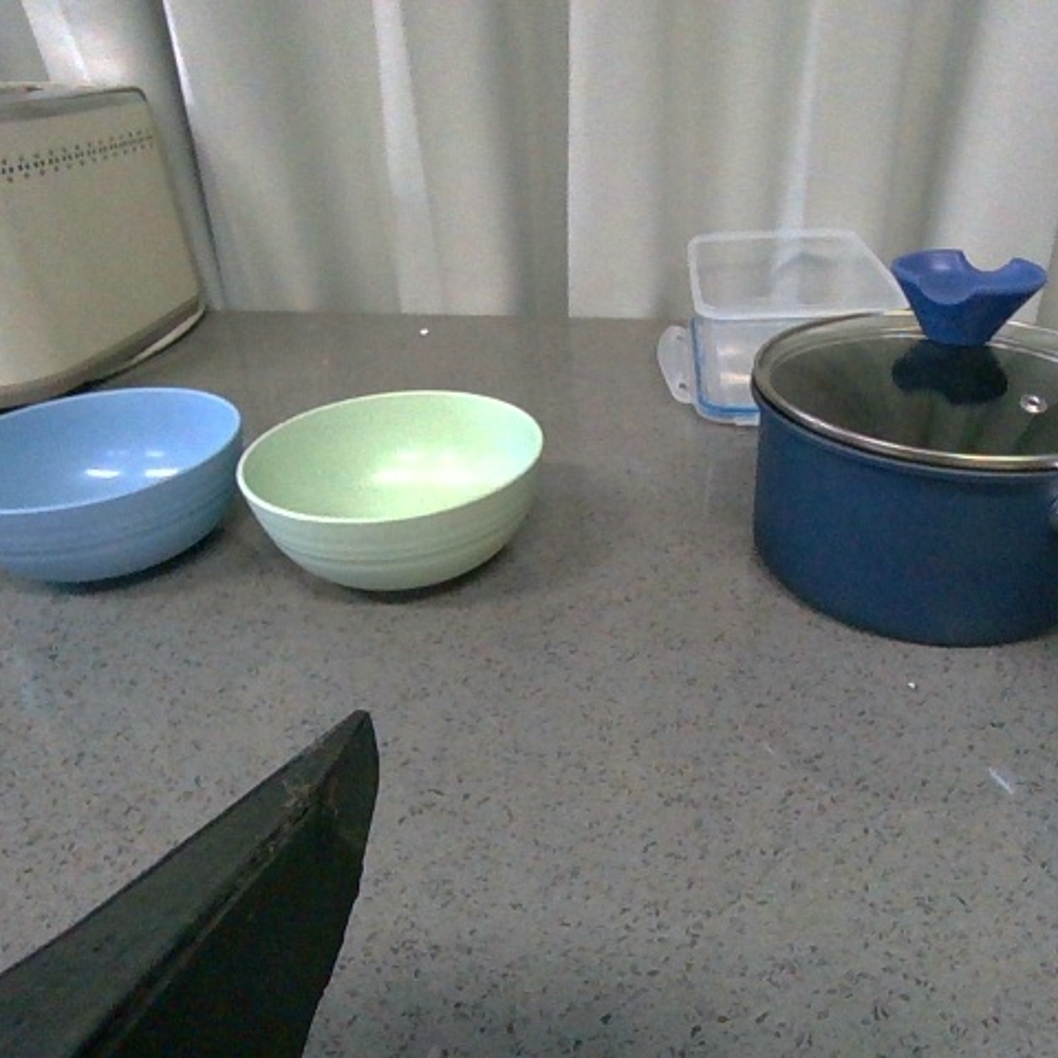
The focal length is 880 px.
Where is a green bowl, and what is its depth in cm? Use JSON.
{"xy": [386, 490], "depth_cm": 44.1}
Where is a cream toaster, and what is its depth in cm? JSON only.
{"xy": [67, 254], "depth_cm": 56.6}
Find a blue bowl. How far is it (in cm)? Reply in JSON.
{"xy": [115, 505], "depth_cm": 35.9}
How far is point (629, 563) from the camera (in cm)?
40.8
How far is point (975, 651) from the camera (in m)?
0.352
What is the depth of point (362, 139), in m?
0.689
